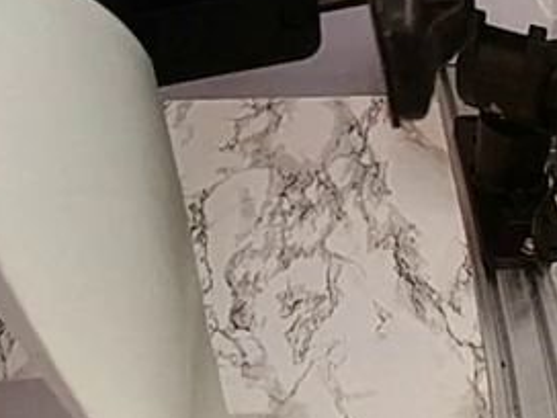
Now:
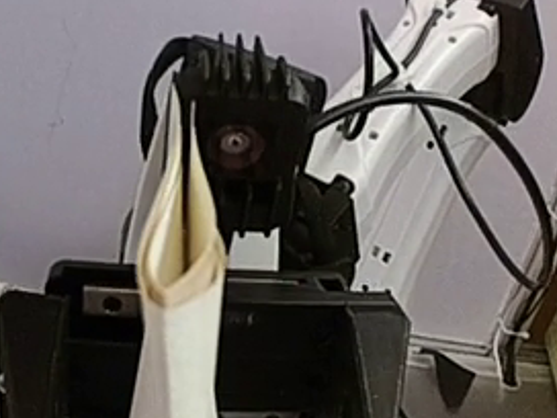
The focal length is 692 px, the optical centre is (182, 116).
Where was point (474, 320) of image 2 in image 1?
out of view
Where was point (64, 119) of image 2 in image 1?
out of view
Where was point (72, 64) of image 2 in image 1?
out of view
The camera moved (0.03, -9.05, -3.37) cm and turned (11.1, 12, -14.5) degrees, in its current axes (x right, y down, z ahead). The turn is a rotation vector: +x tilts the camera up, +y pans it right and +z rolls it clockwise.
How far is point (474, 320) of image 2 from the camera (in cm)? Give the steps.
In image 1: out of view, so can't triangulate
Depth by eye ≈ 75.3 cm
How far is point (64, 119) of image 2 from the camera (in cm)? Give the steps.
In image 1: out of view, so can't triangulate
Depth by eye ≈ 74.4 cm
